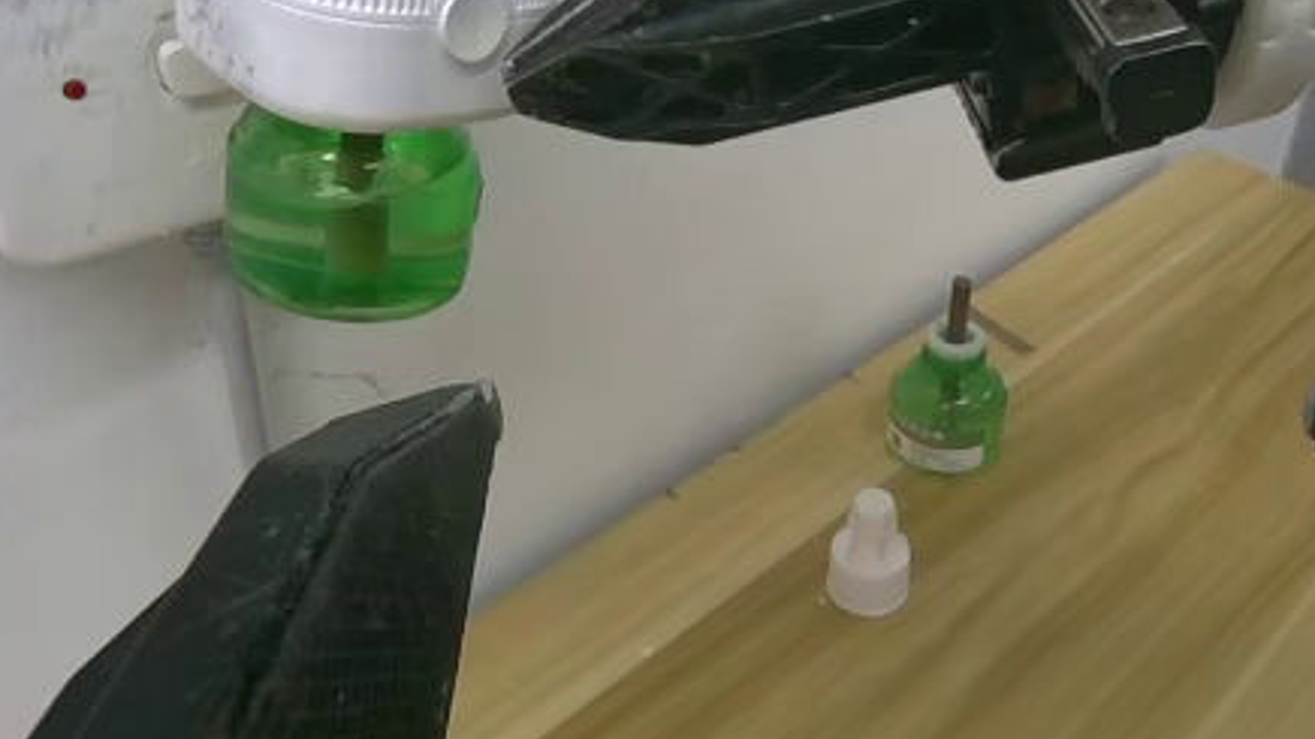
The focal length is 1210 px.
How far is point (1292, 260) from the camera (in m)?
0.623
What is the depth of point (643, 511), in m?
0.474
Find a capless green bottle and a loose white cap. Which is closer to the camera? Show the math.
Capless green bottle: pixel (945, 399), depth ≈ 46.7 cm
Loose white cap: pixel (867, 553), depth ≈ 42.0 cm
Compare the depths: 42.0 < 46.7
Closer: loose white cap
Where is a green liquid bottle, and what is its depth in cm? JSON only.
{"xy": [351, 209], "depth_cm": 20.5}
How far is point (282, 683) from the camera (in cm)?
6.2
